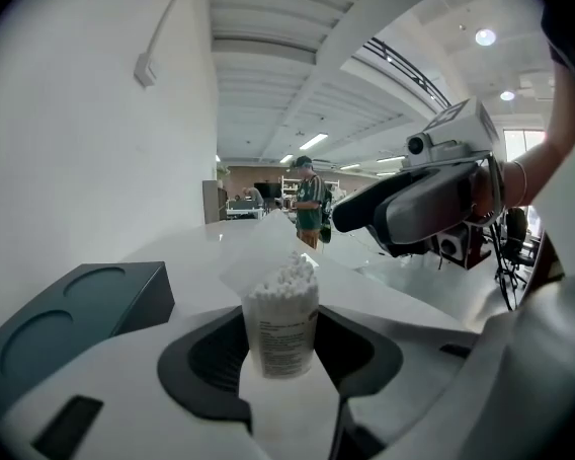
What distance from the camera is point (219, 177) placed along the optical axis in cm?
186.0

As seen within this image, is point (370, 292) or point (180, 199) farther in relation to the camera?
point (180, 199)

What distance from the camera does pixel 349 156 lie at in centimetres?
424.1

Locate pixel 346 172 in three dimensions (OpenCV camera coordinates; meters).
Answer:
(1.860, -1.790, 4.500)

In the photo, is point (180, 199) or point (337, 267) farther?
point (180, 199)

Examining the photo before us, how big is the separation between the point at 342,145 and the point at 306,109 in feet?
5.893

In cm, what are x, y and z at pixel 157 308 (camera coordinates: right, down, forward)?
(-14.6, 8.9, 12.8)

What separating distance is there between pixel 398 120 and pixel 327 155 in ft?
7.128

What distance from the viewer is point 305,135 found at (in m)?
3.517

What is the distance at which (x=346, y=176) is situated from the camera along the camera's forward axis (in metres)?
4.461

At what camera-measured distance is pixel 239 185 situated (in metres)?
4.070

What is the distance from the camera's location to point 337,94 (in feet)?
6.517

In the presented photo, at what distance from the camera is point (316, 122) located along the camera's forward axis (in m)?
2.913

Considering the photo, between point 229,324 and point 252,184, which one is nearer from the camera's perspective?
point 229,324

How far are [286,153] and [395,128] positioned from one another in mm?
2796

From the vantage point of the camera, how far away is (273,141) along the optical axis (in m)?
3.777

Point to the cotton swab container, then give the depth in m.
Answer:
[281, 328], 0.069 m

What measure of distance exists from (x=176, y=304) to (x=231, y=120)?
3.595 m
